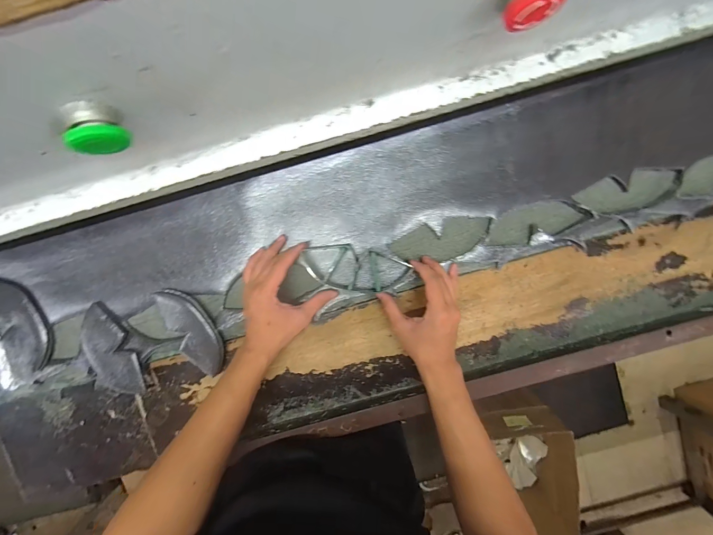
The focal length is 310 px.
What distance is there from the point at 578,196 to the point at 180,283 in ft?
1.90

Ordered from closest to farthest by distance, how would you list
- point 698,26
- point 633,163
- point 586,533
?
point 698,26 → point 633,163 → point 586,533

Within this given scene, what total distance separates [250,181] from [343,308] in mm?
223

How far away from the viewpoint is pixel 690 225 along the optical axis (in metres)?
0.45

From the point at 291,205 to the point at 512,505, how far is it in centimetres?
45.8

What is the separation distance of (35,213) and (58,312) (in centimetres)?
18.7

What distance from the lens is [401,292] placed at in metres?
0.45

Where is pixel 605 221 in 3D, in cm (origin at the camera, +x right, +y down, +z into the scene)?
(34.6, -6.4, 43.2)

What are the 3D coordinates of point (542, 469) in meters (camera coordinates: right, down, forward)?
(0.770, 0.838, 1.284)

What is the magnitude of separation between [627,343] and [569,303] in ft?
0.28

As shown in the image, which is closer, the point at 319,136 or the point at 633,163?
the point at 319,136

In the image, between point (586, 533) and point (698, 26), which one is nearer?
point (698, 26)

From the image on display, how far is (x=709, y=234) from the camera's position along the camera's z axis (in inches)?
18.04

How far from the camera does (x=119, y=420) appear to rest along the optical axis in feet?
1.64

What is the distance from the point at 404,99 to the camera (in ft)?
1.10

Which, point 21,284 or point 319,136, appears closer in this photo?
point 319,136

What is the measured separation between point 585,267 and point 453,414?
0.29 metres

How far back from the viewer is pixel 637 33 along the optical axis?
330 mm

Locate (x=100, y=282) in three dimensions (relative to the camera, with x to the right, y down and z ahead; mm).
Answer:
(-376, 22, 456)

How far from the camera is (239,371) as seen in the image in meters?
0.38

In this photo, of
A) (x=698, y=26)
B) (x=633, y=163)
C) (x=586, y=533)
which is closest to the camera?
(x=698, y=26)

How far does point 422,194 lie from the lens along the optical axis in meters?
0.44

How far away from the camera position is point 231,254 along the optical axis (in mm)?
447
